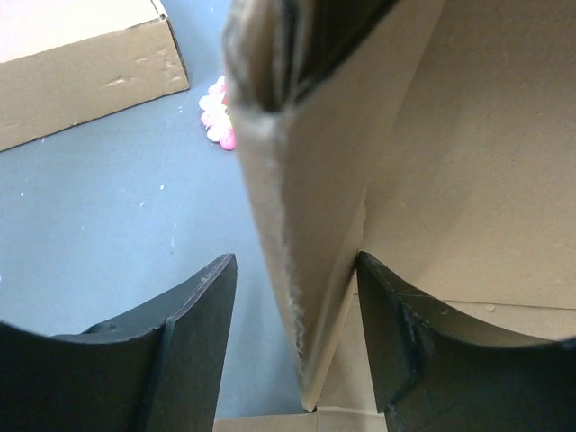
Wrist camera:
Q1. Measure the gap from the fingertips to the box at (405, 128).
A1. 7.4 cm

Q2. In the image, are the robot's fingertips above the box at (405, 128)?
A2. No

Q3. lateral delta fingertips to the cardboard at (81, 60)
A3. Left by 16.3 cm

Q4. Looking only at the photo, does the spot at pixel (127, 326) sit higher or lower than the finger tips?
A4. Lower

